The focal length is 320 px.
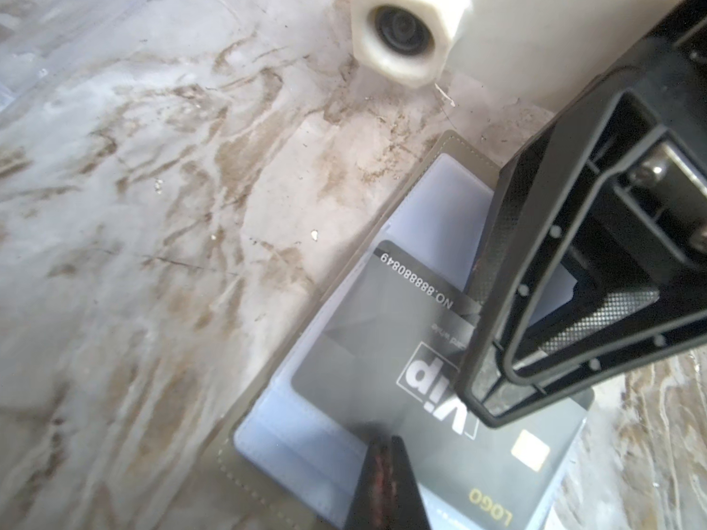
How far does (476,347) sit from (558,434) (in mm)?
50

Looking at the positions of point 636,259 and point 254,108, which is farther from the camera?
point 254,108

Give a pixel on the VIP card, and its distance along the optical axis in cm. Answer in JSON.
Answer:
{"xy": [380, 353], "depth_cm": 10.0}

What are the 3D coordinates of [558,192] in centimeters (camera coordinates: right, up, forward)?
(5.0, 1.6, 7.2)

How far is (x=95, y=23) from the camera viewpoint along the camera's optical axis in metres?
0.15

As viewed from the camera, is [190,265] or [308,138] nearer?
[190,265]

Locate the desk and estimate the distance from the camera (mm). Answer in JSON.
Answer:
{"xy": [111, 226], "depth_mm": 117}

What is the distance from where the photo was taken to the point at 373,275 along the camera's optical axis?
11.3 centimetres

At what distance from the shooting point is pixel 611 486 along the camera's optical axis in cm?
10.8

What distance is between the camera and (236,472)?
0.09m

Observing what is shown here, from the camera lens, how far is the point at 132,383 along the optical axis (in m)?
0.10

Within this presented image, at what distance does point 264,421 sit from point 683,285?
11.4cm

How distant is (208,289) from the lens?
11.3 cm

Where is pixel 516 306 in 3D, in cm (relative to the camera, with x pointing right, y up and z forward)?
(4.3, -1.0, 7.8)

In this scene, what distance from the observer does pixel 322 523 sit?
0.299 ft

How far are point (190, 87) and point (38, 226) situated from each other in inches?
2.90

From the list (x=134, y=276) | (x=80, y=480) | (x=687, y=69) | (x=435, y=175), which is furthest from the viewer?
(x=435, y=175)

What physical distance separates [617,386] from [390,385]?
0.11 metres

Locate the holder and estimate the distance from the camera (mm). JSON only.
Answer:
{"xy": [281, 450], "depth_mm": 93}

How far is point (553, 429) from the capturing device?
0.10m
